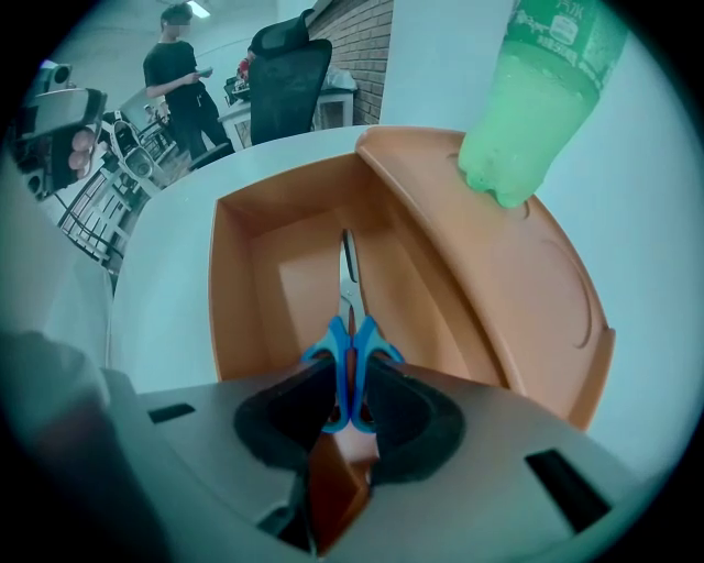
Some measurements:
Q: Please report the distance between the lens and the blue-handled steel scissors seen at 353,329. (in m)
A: Its depth is about 0.118 m.
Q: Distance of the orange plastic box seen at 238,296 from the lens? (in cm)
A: It's 9.8 cm away.
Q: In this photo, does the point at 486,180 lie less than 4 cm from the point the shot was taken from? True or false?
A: False.
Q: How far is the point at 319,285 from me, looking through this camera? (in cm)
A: The depth is 13.1 cm.
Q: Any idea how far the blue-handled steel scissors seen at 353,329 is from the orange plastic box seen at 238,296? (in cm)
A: Roughly 8.4 cm in a straight line.
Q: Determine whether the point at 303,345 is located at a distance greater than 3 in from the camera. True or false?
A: True.
